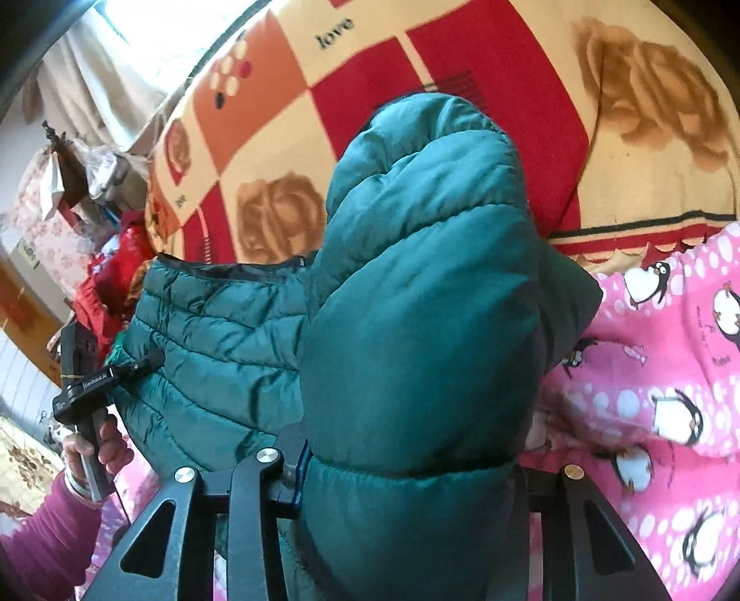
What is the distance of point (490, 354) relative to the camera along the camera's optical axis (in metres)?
0.063

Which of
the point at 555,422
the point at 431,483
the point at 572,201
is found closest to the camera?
the point at 431,483

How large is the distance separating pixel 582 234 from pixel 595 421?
0.501 feet

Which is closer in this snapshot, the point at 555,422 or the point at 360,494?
the point at 360,494

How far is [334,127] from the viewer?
10.31 inches

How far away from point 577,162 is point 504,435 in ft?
0.790

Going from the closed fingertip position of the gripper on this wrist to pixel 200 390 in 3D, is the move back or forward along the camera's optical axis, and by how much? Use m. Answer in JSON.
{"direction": "forward", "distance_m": 0.081}

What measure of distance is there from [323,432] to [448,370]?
44 millimetres

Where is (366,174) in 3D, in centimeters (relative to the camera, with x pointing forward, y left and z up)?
(10.6, 0.3, 6.3)

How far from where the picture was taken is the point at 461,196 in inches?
2.86

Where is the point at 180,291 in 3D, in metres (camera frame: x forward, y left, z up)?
(0.275, 0.223, 0.042)

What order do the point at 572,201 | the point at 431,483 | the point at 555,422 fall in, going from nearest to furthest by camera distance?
1. the point at 431,483
2. the point at 555,422
3. the point at 572,201

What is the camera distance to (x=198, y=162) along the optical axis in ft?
1.341

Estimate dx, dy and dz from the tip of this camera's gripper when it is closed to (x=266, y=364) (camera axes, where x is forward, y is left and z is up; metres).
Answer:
(0.078, 0.082, 0.008)

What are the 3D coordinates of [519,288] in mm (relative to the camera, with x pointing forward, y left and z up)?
(66, -37, 10)

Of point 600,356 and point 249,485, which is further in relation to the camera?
point 600,356

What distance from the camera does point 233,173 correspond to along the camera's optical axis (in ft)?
1.227

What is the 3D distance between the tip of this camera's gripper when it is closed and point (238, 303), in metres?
0.189

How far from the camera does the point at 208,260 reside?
1.711ft

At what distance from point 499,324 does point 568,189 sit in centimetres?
21.4

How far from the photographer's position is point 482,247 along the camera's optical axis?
0.068 metres

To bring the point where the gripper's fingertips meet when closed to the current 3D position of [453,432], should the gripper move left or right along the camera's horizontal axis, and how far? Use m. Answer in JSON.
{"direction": "right", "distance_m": 0.018}

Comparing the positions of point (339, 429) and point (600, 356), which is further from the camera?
point (600, 356)

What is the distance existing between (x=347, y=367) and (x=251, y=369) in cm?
15.6

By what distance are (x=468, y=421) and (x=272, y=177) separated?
1.276 feet

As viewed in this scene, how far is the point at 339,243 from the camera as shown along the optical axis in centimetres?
9.7

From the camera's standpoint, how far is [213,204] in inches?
17.65
